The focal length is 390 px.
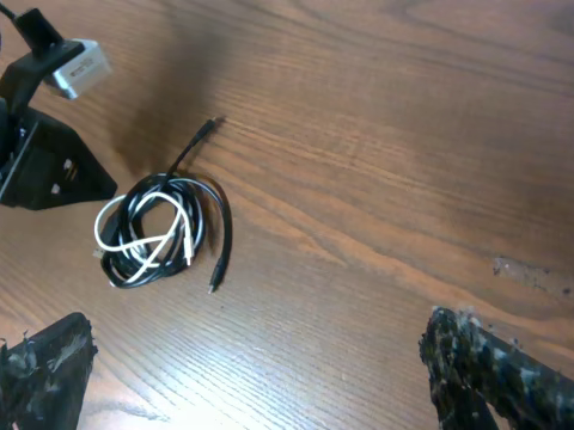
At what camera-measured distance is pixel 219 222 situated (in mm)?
357

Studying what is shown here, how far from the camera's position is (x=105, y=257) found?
1.159 ft

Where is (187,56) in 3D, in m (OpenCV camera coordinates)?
(-0.109, -0.173, 0.414)

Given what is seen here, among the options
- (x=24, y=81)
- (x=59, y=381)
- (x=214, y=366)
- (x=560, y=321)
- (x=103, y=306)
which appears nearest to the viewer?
(x=59, y=381)

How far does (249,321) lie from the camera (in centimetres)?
33.0

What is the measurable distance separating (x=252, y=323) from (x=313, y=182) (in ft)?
0.438

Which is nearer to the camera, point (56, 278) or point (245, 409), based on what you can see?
point (245, 409)

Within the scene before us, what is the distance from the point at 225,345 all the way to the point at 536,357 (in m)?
0.230

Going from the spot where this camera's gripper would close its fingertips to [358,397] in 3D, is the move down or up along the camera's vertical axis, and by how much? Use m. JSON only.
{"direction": "down", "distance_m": 0.104}

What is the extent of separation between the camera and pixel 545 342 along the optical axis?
287 mm

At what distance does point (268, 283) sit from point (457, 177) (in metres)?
0.178

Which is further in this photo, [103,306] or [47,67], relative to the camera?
[103,306]

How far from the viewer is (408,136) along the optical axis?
13.51 inches

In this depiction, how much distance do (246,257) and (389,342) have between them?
0.440 feet

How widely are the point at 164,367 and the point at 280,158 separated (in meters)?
0.215

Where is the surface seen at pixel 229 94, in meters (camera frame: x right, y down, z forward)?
(-0.060, -0.122, 0.390)

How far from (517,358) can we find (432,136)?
0.286 metres

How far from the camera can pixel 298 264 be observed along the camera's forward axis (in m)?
0.334

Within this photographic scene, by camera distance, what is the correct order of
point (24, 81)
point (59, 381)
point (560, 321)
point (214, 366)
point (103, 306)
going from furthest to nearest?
point (103, 306)
point (214, 366)
point (560, 321)
point (24, 81)
point (59, 381)

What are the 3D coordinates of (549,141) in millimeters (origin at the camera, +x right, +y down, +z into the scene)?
(203, -57, 321)

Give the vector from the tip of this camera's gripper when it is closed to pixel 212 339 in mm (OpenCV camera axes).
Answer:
(-56, 74, 238)

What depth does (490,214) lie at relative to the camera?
0.315 m

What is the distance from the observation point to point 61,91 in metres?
0.263

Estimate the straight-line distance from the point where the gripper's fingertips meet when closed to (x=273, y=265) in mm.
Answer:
244

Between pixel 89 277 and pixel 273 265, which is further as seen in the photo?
pixel 89 277

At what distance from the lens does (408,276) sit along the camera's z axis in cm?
31.5

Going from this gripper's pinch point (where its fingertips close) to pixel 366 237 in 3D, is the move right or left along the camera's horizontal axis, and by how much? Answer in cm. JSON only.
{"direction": "right", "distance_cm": 7.4}
